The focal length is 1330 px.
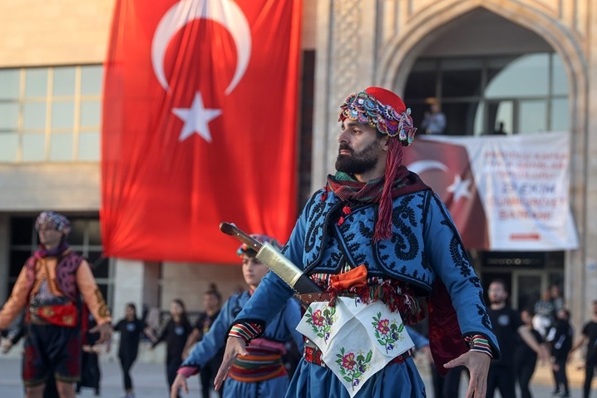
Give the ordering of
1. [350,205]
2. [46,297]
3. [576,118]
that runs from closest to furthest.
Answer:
[350,205] → [46,297] → [576,118]

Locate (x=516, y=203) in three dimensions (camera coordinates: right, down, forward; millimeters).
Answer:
(4494, 104, 27239)

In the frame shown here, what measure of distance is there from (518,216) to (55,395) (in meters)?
16.5

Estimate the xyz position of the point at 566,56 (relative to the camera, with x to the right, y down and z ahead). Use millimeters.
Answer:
(5551, -2944, 27297)

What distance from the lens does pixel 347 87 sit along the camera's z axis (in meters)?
29.4

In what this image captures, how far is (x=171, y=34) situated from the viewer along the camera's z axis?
3036 cm

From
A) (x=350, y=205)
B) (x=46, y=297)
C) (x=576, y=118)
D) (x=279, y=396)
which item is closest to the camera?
(x=350, y=205)

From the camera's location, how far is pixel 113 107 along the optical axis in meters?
30.9

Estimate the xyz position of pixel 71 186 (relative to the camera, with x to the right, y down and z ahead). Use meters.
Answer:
(-5.61, -0.31, 33.12)

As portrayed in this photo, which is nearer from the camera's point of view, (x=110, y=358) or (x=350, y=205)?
(x=350, y=205)

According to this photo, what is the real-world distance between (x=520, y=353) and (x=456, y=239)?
11688 millimetres

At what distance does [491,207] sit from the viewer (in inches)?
1075

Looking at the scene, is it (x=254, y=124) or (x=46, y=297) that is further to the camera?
(x=254, y=124)

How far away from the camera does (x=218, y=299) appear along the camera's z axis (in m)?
15.5

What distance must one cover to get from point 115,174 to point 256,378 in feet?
77.6

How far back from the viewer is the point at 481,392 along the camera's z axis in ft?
15.5

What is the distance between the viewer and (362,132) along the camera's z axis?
510 cm

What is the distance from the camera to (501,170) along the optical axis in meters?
27.5

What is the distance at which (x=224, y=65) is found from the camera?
97.7 feet

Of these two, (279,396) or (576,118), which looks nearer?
(279,396)

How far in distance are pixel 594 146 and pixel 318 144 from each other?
20.2 feet

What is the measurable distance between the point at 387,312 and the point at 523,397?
11771 mm

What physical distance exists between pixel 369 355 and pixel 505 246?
886 inches
